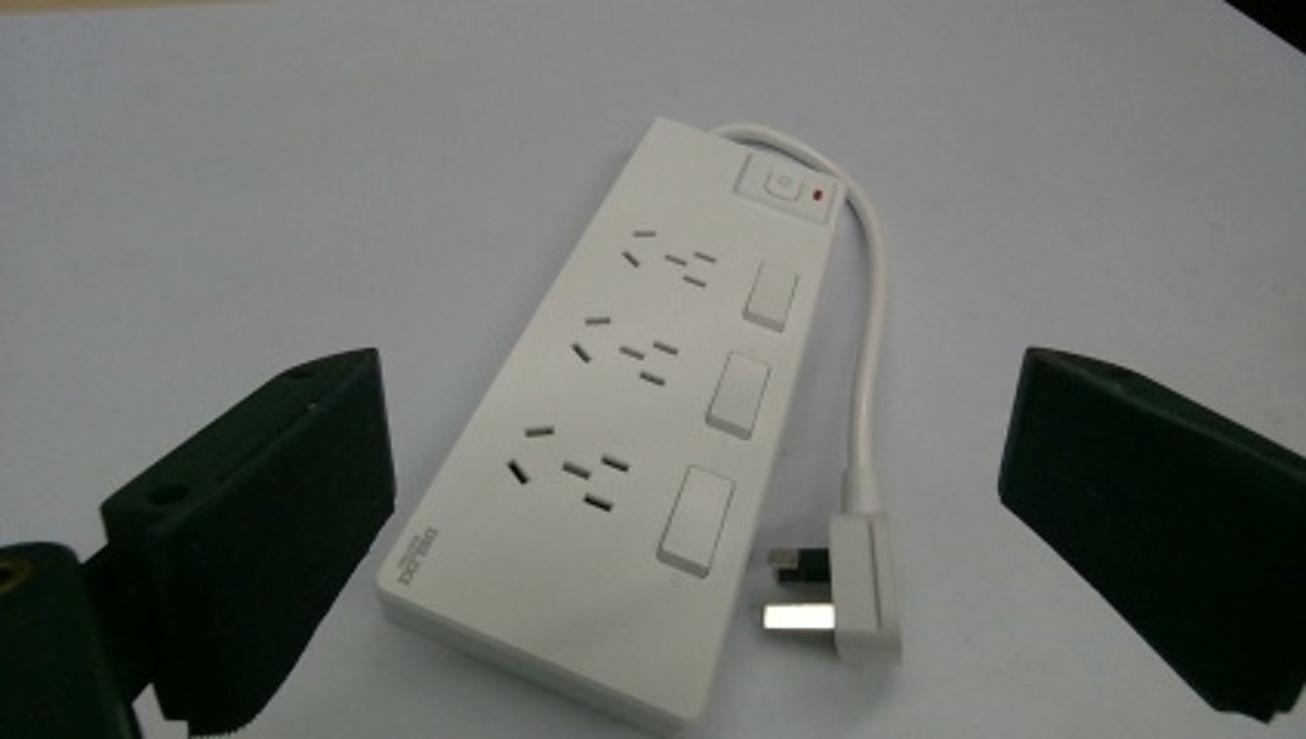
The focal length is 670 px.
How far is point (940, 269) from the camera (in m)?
0.285
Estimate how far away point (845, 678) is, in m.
0.186
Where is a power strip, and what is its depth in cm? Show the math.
Location: (617, 448)
Opposite edges: (512, 354), (772, 467)
Size in pixels = √((772 - 512)² + (467 - 354)²) = 283 px
Physical size ≈ 8.4 cm
Depth = focal length × physical size / size in pixels = 670 × 8.4 / 283 = 19.9 cm
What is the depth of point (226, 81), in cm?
28.9
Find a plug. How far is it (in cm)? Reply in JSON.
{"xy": [839, 592], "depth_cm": 16.9}
